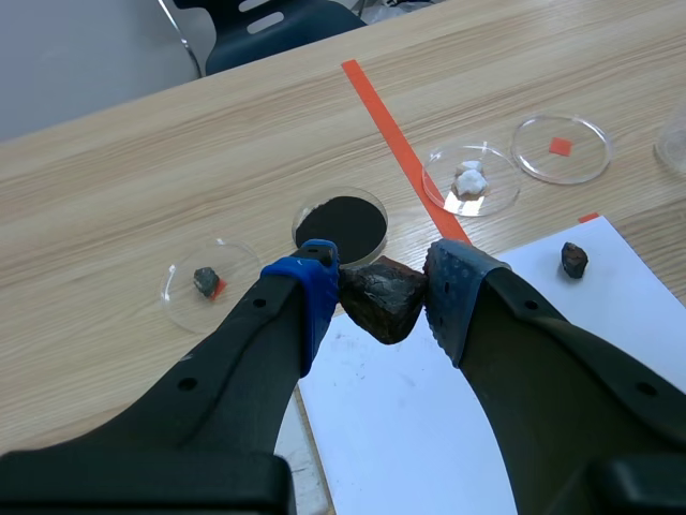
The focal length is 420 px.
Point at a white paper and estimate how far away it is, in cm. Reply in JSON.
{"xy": [405, 440], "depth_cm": 29.1}
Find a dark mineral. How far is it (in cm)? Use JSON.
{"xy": [382, 292], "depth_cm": 14.4}
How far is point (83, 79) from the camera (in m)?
1.170
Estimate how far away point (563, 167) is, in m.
0.400
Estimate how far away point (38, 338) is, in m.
0.366
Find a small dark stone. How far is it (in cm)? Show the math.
Pixel: (575, 260)
Edges: (575, 245), (575, 278)
Span in the image = 278 - 245 = 33 px
Real span ≈ 2.7 cm
Distance = focal length * real span / span in the image = 420 * 2.7 / 33 = 34.4 cm
